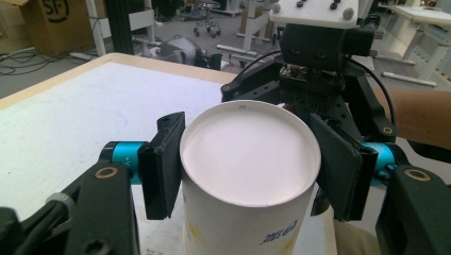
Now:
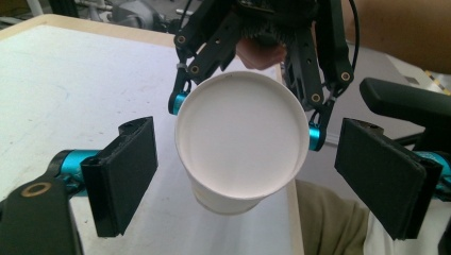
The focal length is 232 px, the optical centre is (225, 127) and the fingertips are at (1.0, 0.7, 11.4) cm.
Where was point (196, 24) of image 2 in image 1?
[240, 81]
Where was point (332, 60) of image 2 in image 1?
[370, 117]
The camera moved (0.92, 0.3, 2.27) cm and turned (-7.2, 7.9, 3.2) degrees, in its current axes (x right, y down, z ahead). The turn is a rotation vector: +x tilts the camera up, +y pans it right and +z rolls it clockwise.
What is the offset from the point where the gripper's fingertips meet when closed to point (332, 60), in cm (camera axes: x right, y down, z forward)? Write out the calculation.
Match in image 1: (370, 117)
Lens distortion: too large to triangulate
Depth by eye ≈ 14.6 cm
Right of the camera = (x - centre x) · depth / focal length = (332 - 225) · 14.6 / 232 = 6.7 cm
Down from the camera = (y - centre y) · depth / focal length = (60 - 127) · 14.6 / 232 = -4.2 cm
Offset = (right, down, depth) - fingertips = (6.7, -4.2, 14.6) - (1.0, 0.7, 11.4) = (5.7, -4.9, 3.2) cm
Between the fingers? no
